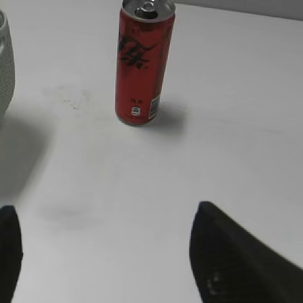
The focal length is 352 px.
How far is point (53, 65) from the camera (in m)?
0.507
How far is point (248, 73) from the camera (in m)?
0.509
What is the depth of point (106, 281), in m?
0.311
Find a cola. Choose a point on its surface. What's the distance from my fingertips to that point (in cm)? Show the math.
Where the fingertips would meet: pixel (107, 233), depth ≈ 12.1 cm
Cola: pixel (145, 64), depth ≈ 36.4 cm
Ahead = object depth - fingertip depth = 36.4 - 12.1 = 24.3 cm
Right of the fingertips ≈ 3.6 cm
Down from the fingertips ≈ -12.4 cm
Straight-line distance = √(ahead² + right² + down²) = √(24.3² + 3.6² + (-12.4)²) = 27.5 cm
